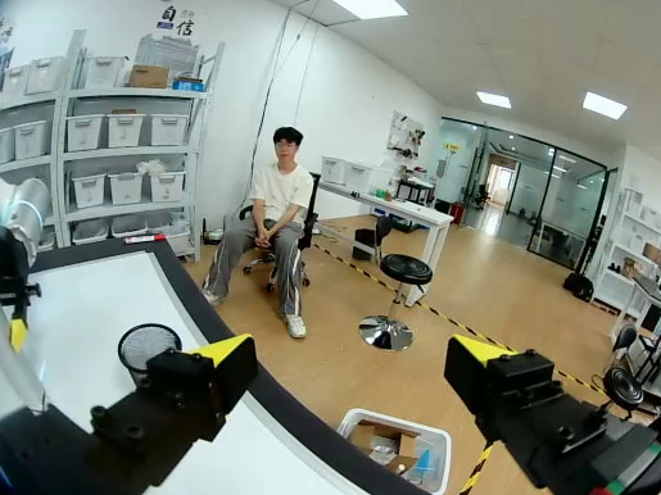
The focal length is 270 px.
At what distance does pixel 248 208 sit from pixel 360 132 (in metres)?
2.522

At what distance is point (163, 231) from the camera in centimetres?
184.0

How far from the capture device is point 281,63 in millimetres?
2448

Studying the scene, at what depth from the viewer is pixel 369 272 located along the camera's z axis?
103.36 inches

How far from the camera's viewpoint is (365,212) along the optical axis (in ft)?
15.593

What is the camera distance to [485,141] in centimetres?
488.3

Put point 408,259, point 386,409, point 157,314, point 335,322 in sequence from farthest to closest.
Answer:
1. point 335,322
2. point 408,259
3. point 386,409
4. point 157,314

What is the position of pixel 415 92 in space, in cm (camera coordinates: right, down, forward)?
(161.1, -300.7, 445.0)

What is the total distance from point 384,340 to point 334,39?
3504 mm

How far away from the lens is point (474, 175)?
5.170 meters

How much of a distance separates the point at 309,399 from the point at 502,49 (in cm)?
383.2

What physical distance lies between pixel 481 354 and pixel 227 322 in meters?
1.726

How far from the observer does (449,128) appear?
5304 millimetres

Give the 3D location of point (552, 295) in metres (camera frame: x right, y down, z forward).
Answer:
(3.005, 0.680, 2.723)

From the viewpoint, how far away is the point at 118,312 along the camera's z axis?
1.316ft

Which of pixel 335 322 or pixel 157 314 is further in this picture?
pixel 335 322

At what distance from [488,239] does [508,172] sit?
5.444 feet

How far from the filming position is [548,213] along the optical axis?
443.0 centimetres

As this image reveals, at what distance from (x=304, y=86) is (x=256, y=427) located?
3.299m

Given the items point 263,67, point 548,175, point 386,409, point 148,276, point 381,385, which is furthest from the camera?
point 548,175

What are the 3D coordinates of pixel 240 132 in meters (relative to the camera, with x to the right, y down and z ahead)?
(-0.929, -1.162, 2.479)

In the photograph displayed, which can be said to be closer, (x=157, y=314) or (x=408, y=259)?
(x=157, y=314)

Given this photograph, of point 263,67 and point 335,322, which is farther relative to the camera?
point 263,67
